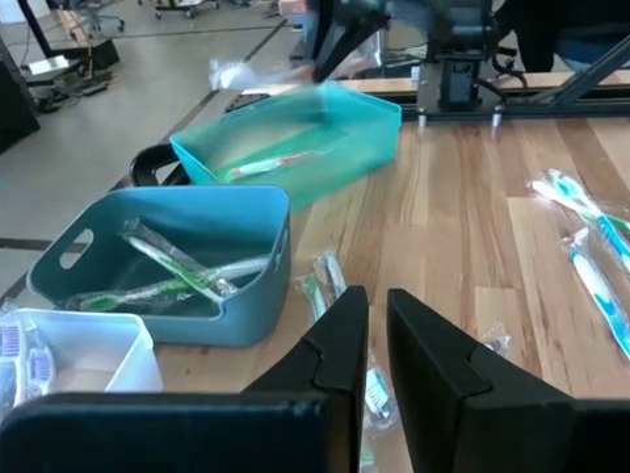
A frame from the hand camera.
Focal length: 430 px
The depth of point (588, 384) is 29 centimetres.
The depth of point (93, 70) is 411 centimetres.
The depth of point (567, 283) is 37 centimetres.
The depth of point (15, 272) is 196 centimetres.
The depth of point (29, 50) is 402 centimetres.
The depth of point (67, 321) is 33 centimetres.
